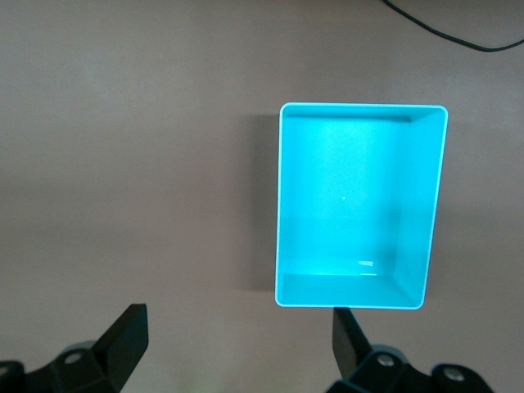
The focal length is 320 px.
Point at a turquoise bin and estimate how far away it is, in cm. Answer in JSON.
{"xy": [417, 205], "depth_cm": 52.4}
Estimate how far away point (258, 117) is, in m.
0.55
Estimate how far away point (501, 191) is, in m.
0.57
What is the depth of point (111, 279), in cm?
62.3
